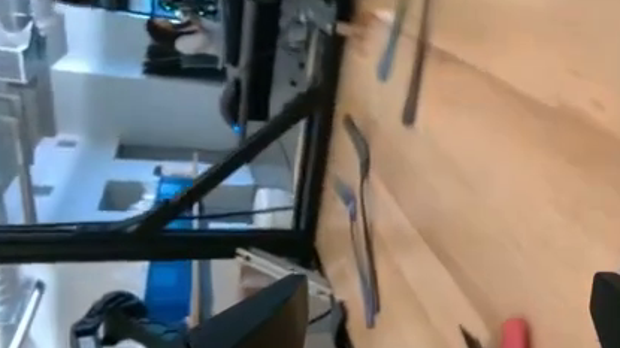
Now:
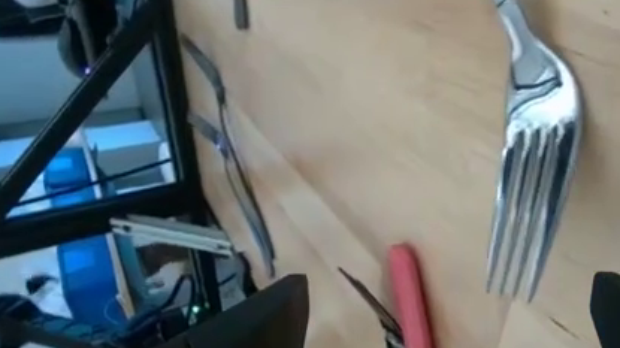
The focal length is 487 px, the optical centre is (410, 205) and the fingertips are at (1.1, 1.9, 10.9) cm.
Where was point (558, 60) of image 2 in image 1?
out of view
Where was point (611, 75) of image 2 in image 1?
out of view
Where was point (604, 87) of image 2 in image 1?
out of view
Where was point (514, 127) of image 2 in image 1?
out of view
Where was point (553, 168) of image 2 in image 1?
out of view
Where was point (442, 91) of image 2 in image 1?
[580, 210]
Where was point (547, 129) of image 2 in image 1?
out of view
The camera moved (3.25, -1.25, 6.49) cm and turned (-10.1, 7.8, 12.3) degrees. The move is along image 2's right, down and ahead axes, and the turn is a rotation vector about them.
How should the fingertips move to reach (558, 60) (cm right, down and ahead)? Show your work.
Match in image 1: out of view, so can't triangulate
Depth by eye ≈ 12.3 cm
Right of the camera = (x − centre x) × depth ÷ focal length = (558 − 410) × 12.3 ÷ 487 = 3.7 cm
Down from the camera = (y − centre y) × depth ÷ focal length = (60 − 205) × 12.3 ÷ 487 = -3.7 cm
From the fingertips = (right, down, depth) − fingertips = (3.7, -3.7, 12.3) − (1.1, 1.9, 10.9) = (2.6, -5.6, 1.4) cm
Between the fingers? no
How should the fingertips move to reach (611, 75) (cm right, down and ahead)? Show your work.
Match in image 1: out of view, so can't triangulate
Depth by eye ≈ 11.3 cm
Right of the camera = (x − centre x) × depth ÷ focal length = (611 − 410) × 11.3 ÷ 487 = 4.7 cm
Down from the camera = (y − centre y) × depth ÷ focal length = (75 − 205) × 11.3 ÷ 487 = -3.0 cm
From the fingertips = (right, down, depth) − fingertips = (4.7, -3.0, 11.3) − (1.1, 1.9, 10.9) = (3.6, -4.9, 0.4) cm
Between the fingers? no
